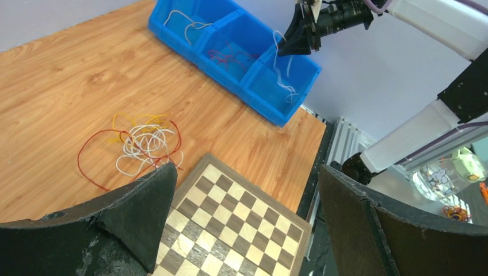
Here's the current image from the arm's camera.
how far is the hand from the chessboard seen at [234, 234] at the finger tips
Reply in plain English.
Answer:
The fingertips are 36.2 cm from the chessboard.
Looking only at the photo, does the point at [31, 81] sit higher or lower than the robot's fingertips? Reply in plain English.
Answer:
The point at [31, 81] is higher in the photo.
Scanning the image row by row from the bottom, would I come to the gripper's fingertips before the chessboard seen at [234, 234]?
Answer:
No.
